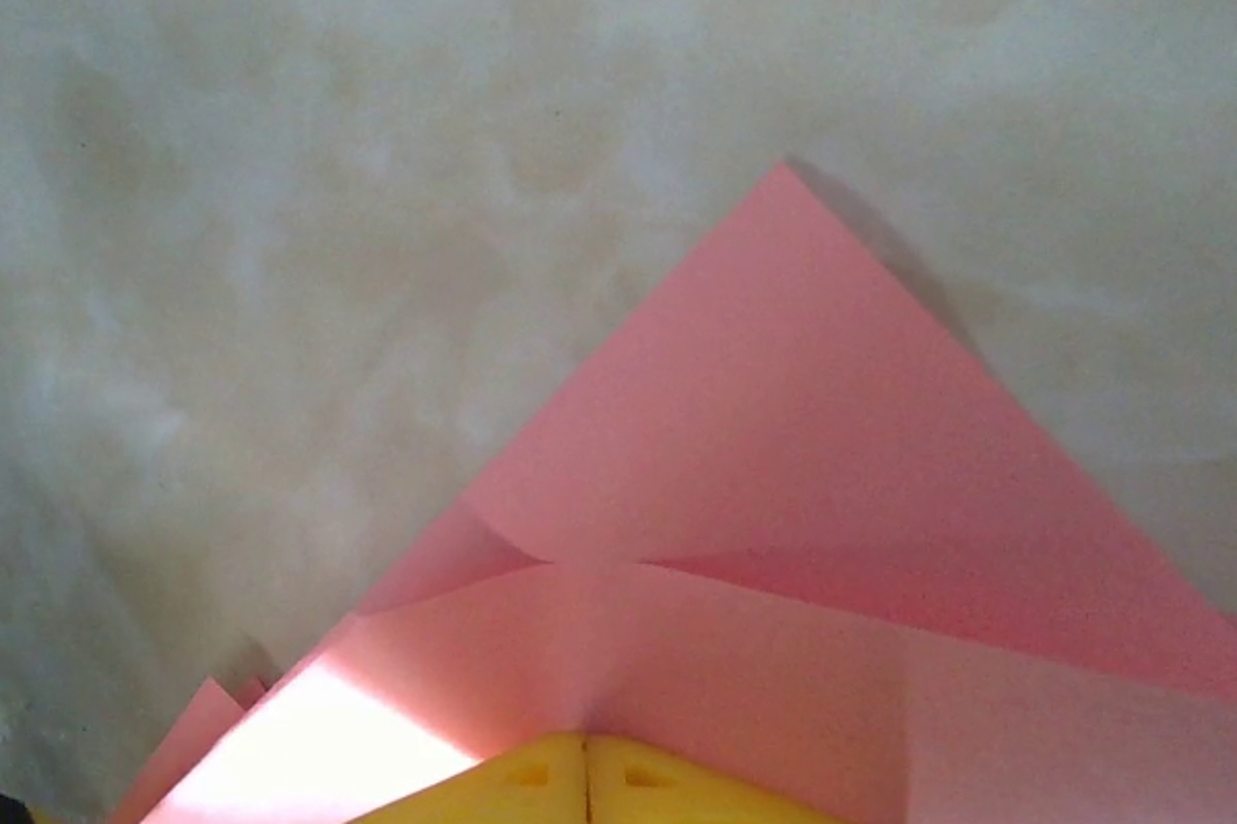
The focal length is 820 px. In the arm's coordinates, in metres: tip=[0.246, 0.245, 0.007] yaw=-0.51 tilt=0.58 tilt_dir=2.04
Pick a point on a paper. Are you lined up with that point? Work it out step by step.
Paper: at (814, 480)
Where the gripper would land: (594, 774)
Gap right in the image ≈ 0.024 m
Gap up in the image ≈ 0.036 m
Image right, in the arm's axes = (cos(yaw), sin(yaw)) = (cos(-0.51), sin(-0.51)) = (0.873, -0.488)
Image up, in the arm's axes = (-sin(yaw), cos(yaw)) = (0.488, 0.873)
Move = gap right × image right + gap up × image up = 0.024 × (0.873, -0.488) + 0.036 × (0.488, 0.873) = (0.039, 0.020) m
Target = tip + move = (0.246, 0.245) + (0.039, 0.020) = (0.285, 0.265) m
Distance to move = √(0.039² + 0.020²) = 0.044 m
Lined up (within 0.02 m)? 0.044 ≥ 0.02, so no
